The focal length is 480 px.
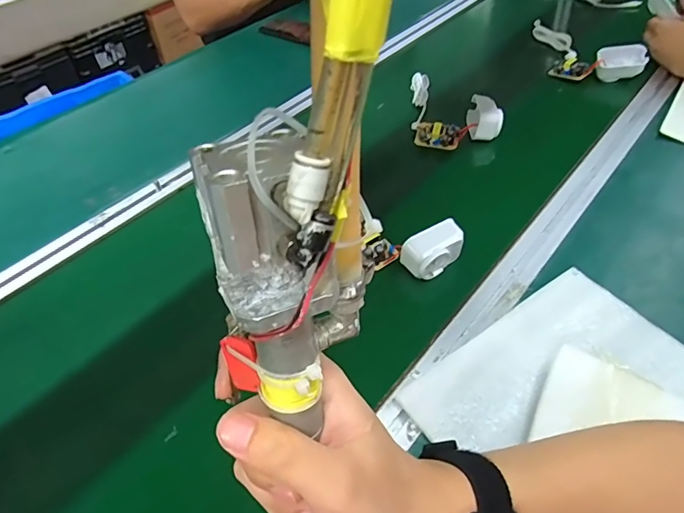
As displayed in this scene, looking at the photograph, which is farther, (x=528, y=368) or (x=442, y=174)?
(x=442, y=174)

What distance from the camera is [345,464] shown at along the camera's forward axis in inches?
8.22

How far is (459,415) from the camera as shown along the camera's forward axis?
0.40 meters

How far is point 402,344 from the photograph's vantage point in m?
0.54

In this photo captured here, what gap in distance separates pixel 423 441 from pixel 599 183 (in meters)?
0.43

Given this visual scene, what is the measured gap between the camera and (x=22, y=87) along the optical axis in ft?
7.11

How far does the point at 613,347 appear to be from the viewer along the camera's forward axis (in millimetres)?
436

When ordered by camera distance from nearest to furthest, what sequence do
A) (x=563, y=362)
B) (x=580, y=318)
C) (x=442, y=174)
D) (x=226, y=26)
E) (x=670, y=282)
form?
(x=563, y=362), (x=580, y=318), (x=670, y=282), (x=442, y=174), (x=226, y=26)

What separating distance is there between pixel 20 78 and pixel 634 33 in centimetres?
238.5

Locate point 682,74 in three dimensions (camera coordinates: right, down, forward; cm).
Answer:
(57.2, -30.5, 80.3)

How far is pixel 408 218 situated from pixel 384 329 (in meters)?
0.30

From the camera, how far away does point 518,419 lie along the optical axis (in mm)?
399

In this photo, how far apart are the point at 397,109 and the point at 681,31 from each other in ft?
1.55

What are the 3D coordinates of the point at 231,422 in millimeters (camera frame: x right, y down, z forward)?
(-47, 71, 204)

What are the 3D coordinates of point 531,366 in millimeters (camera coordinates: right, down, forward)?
(173, 100, 435)

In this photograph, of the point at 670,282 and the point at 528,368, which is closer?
the point at 528,368

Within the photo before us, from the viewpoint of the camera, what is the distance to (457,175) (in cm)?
73.7

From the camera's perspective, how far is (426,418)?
15.86 inches

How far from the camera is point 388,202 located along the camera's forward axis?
0.79m

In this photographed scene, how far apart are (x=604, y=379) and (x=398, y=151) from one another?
0.46 m

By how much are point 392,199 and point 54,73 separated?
7.102 feet

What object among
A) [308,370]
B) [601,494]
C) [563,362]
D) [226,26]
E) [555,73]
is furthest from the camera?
[226,26]

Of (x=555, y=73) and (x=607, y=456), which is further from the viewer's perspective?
(x=555, y=73)
